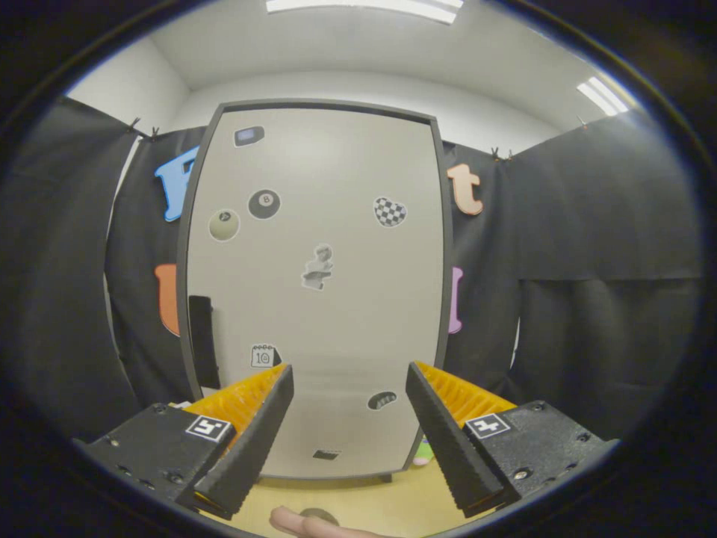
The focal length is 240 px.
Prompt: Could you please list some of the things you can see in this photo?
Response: Pale panel, stickers, colourful letters, black curtains, gripper jaws, fingers, ceiling lights

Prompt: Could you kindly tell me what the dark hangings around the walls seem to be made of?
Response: They seem to be made of black fabric.

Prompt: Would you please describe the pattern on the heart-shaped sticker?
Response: It has a black and white checkered pattern.

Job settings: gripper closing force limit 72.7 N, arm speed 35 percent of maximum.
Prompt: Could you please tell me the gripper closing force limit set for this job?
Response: The gripper closing force limit is 72.7 N.

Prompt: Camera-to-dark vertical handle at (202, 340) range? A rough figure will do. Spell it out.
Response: twenty-seven centimetres

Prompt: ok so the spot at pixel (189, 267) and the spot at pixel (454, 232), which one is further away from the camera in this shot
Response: the spot at pixel (454, 232)

